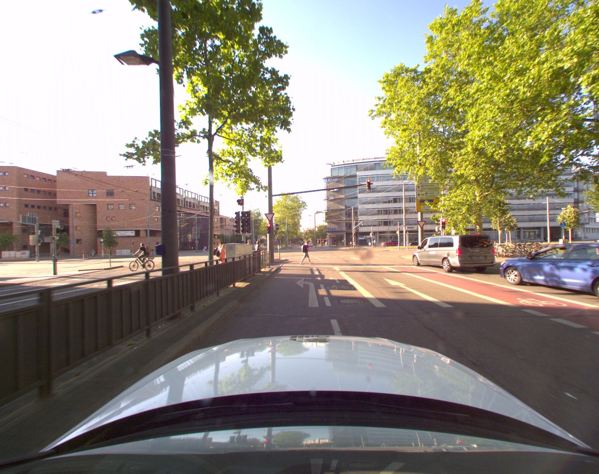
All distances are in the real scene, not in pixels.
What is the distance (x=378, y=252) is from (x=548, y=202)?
72.7m

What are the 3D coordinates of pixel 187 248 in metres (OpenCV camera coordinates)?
(-35.21, 3.74, 78.41)

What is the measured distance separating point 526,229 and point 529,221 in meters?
2.49

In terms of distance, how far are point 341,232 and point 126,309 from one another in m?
73.2

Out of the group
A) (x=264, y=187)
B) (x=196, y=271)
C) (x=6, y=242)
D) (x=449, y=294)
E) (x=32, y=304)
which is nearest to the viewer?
(x=32, y=304)

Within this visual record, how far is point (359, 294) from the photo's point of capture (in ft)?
23.0

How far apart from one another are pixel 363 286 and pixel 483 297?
11.0 ft

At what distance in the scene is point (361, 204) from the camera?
2832 inches

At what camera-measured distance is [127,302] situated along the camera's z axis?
3.39 metres

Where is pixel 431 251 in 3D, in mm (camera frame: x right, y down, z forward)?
(7430, 782, 13541)

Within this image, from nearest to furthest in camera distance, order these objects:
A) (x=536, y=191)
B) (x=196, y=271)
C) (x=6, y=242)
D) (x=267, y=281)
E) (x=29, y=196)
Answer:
1. (x=196, y=271)
2. (x=267, y=281)
3. (x=536, y=191)
4. (x=6, y=242)
5. (x=29, y=196)

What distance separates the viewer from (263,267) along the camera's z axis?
14.5m

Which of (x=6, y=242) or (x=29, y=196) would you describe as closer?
(x=6, y=242)

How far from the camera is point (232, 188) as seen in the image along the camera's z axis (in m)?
10.6

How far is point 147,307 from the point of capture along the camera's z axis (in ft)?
12.4

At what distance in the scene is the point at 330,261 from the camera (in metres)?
20.1

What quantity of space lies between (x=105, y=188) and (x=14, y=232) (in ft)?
68.4

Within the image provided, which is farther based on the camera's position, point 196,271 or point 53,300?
point 196,271

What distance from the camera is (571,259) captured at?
256 inches

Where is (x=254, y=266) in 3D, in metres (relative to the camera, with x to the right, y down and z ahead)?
(-2.00, 1.29, 10.93)

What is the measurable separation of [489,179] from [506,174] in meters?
6.65

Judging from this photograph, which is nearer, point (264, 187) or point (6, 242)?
point (264, 187)

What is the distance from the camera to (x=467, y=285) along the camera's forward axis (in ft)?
27.2
